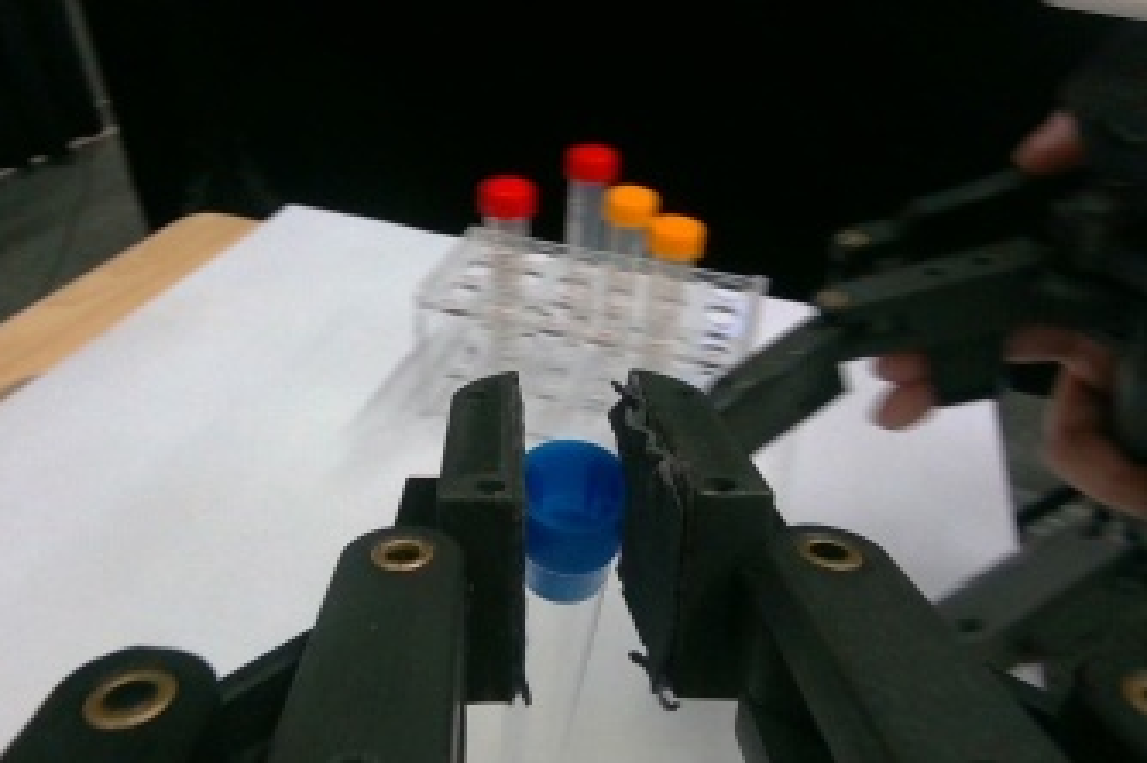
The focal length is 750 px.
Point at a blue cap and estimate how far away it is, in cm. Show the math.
Pixel: (575, 472)
Endpoints: (575, 441), (575, 599)
Span in pixels = 599 − 441 = 158 px
Real span ≈ 2.1 cm
Depth = focal length × real span ÷ span in pixels = 750 × 2.1 ÷ 158 = 10.0 cm
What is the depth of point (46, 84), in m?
2.140
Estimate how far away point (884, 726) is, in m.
0.051
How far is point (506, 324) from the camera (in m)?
0.352
